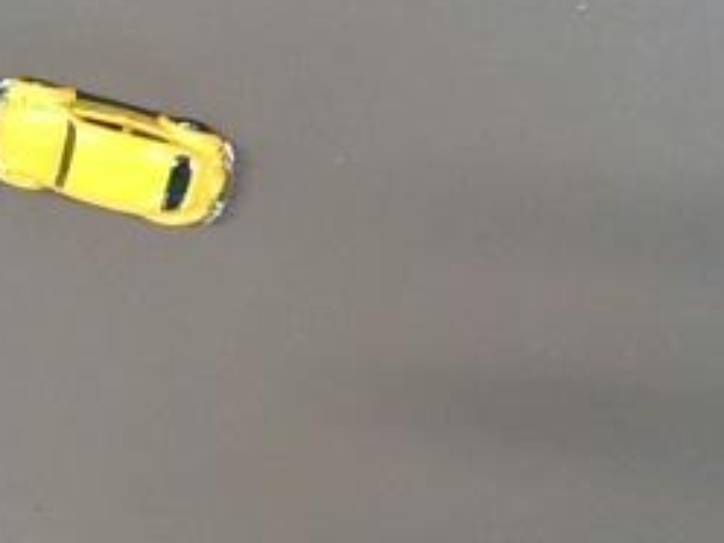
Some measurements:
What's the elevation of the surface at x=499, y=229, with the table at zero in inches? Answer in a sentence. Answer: Its height is 0.0 inches.
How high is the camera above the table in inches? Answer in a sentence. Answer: It's 20.0 inches up.
